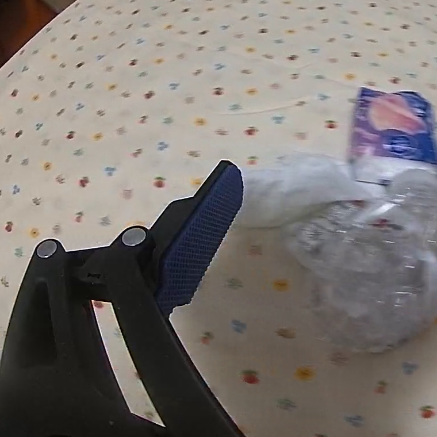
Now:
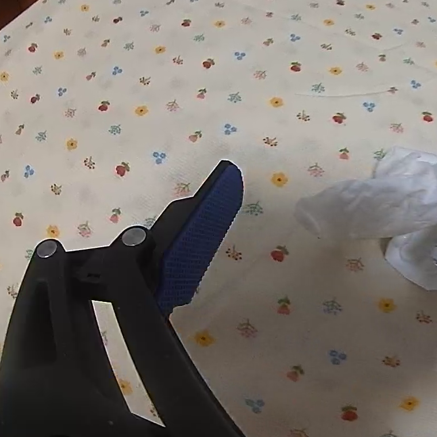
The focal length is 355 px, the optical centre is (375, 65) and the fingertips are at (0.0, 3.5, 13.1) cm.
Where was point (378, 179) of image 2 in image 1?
[252, 174]
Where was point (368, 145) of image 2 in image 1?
[273, 152]
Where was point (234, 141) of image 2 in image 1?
[166, 155]
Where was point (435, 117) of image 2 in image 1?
[338, 123]
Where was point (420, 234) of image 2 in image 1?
[300, 222]
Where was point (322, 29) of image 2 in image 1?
[244, 56]
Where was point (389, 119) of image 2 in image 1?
[295, 129]
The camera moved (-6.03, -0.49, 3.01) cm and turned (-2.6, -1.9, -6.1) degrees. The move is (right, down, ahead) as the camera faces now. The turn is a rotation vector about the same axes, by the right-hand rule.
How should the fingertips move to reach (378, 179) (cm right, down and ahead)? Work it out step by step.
In image 1: (252, 174)
Lens distortion: too large to triangulate
Depth ≈ 12.8 cm
Right of the camera ≈ 0.1 cm
Down from the camera ≈ 4.3 cm
Offset = (right, down, depth) − fingertips = (0.1, 4.3, 12.8) − (0.0, 3.5, 13.1) = (0.1, 0.8, -0.3) cm
If I closed now, would that point be between the fingertips? yes
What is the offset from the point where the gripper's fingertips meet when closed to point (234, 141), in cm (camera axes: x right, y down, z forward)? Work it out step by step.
In image 1: (166, 155)
Lens distortion: too large to triangulate
Depth ≈ 17.3 cm
Right of the camera ≈ -7.4 cm
Down from the camera ≈ 4.0 cm
Offset = (right, down, depth) − fingertips = (-7.4, 4.0, 17.3) − (0.0, 3.5, 13.1) = (-7.4, 0.5, 4.2) cm
If I closed now, would that point be between the fingertips? no
